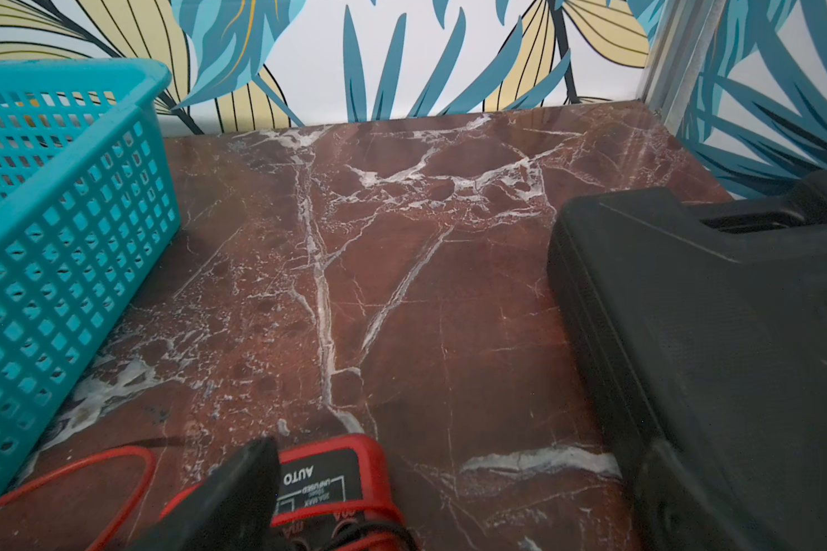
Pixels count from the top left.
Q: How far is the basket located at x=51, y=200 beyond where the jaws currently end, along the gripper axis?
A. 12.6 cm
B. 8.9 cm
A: B
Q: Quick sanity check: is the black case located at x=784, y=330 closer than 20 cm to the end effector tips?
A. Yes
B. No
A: A
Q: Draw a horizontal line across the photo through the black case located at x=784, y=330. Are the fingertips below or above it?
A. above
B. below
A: B
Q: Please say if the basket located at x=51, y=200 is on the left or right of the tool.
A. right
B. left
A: B
